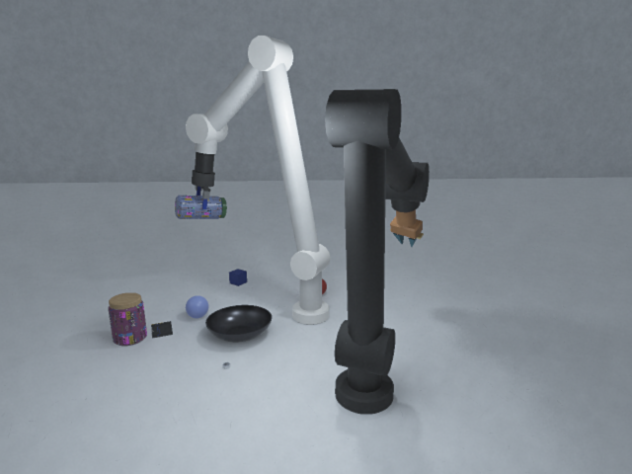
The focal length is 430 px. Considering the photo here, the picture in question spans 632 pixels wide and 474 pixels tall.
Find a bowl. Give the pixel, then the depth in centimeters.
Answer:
[238, 322], 123.2 centimeters

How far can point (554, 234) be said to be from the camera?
2.157m

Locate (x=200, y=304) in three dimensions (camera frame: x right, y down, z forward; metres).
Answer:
(-0.334, 0.197, 1.247)

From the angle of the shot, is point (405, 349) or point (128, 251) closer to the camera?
point (405, 349)

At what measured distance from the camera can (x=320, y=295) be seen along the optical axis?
124.6 centimetres

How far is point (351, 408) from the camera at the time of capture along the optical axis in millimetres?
863

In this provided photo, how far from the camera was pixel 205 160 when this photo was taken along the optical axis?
1.289 m

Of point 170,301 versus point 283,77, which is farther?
point 170,301

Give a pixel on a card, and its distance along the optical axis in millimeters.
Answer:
[161,329], 1209 millimeters

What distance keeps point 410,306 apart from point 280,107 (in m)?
0.720

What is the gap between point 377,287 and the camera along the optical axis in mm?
798

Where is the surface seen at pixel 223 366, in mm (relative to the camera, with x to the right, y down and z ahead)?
(-220, 309, 1020)

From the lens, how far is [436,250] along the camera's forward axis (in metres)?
1.906

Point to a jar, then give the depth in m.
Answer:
(196, 207), 1.318 m

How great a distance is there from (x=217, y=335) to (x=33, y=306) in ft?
2.251

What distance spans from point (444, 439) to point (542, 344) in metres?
0.498

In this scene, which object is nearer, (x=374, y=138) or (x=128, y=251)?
(x=374, y=138)

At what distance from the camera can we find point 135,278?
158.1 cm

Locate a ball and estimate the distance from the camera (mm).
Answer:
(197, 306), 1241 mm

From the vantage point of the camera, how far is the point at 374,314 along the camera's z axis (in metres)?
0.816

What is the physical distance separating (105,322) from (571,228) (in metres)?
2.256
